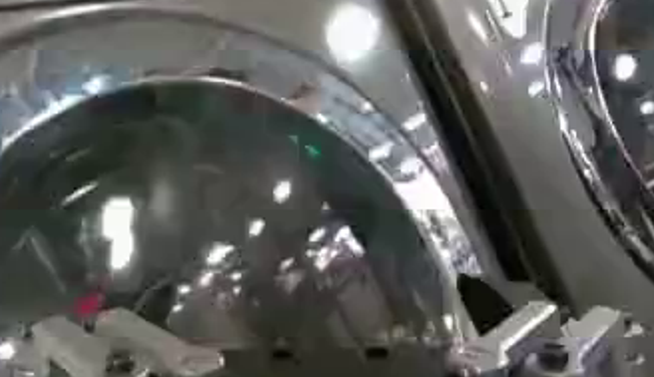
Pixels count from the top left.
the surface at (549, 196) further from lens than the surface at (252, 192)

Yes

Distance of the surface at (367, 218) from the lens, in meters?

0.554 m

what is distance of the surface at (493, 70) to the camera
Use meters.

0.776 m

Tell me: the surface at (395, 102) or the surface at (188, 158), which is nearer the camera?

The surface at (188, 158)

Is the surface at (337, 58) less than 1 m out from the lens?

Yes

